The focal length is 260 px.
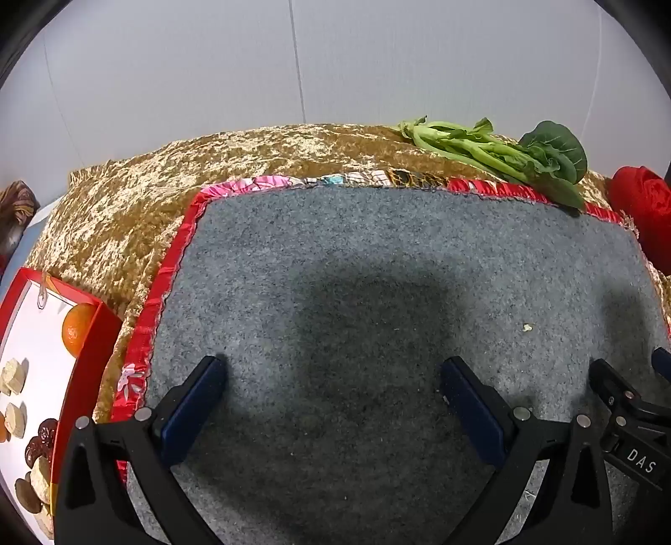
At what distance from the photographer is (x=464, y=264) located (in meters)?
0.123

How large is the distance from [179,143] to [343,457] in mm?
329

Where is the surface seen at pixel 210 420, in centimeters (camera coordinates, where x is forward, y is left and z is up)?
(8.5, 4.9, -5.5)

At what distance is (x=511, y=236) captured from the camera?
5.12 inches

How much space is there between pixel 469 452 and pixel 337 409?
0.059 metres

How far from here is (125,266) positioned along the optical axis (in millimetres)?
133

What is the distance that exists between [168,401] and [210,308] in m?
0.051

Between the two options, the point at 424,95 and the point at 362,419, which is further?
the point at 424,95

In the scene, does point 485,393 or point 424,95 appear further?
point 424,95

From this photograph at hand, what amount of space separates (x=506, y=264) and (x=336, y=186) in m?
0.112

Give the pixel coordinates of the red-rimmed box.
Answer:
(107, 319)

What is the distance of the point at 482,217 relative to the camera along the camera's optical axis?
0.138 meters

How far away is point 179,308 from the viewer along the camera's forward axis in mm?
110

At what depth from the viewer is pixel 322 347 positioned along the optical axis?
10.3cm

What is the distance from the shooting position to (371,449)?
8.2 centimetres

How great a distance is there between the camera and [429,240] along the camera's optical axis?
0.131 m

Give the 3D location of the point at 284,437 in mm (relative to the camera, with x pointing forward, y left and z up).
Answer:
(84, 18, -57)

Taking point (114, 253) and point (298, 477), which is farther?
point (114, 253)

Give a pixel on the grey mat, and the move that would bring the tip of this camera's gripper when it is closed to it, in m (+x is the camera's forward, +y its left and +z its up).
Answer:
[378,273], offset (-0.009, -0.022, 0.040)
